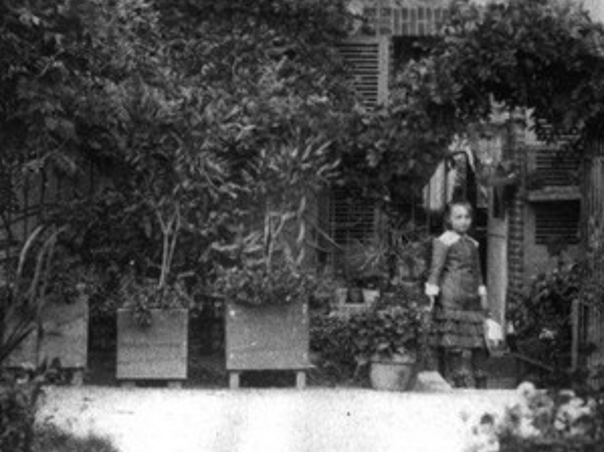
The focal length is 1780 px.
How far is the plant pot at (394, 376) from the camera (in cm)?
1095.3
